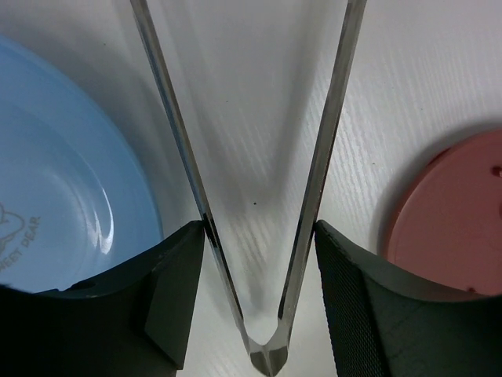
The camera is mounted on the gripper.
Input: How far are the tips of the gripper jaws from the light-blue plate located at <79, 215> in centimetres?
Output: 9.6cm
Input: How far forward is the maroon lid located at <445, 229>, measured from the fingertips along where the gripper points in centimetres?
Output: 2.6cm
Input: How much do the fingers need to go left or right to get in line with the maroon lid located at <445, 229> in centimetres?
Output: right: 12.2cm
